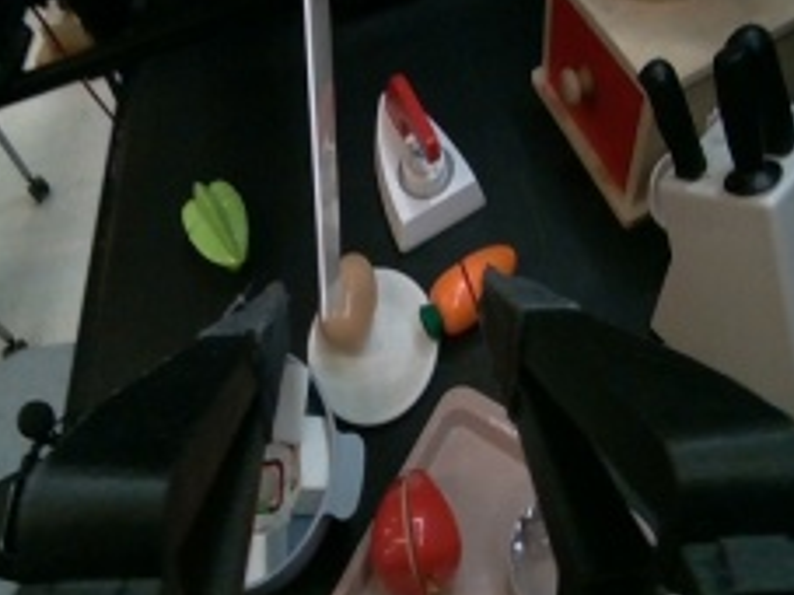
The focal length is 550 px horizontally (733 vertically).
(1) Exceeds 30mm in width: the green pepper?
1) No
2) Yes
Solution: 2
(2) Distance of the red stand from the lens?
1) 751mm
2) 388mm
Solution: 2
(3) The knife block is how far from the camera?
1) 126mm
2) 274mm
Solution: 2
